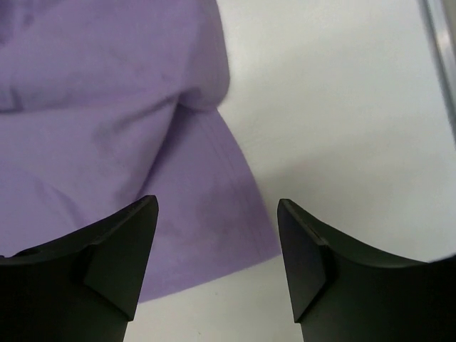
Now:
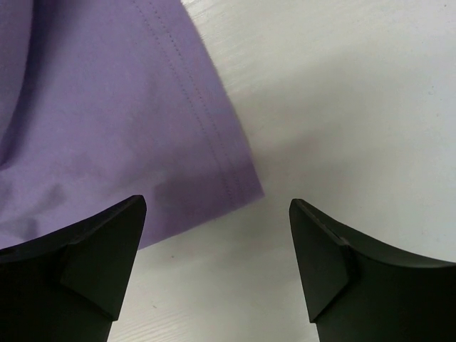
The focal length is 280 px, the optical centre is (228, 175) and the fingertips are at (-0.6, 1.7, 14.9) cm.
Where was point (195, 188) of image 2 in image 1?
[235, 246]
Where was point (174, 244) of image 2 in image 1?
[218, 285]
